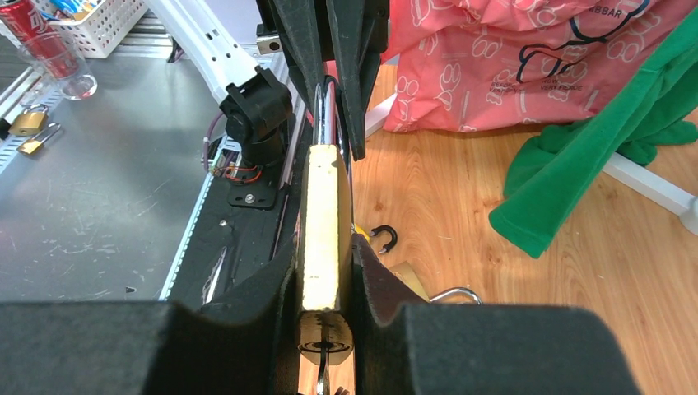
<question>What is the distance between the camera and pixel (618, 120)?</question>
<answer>9.4 inches.</answer>
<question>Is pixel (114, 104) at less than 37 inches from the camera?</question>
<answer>Yep.</answer>
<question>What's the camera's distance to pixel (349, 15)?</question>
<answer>6.0 inches.</answer>
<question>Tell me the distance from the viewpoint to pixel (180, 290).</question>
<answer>17.6 inches.</answer>
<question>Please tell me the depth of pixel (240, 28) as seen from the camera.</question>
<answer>29.6 inches.</answer>
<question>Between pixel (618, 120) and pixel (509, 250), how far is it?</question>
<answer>10.7 inches.</answer>
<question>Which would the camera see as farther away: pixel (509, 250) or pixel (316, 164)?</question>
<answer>Pixel (509, 250).</answer>
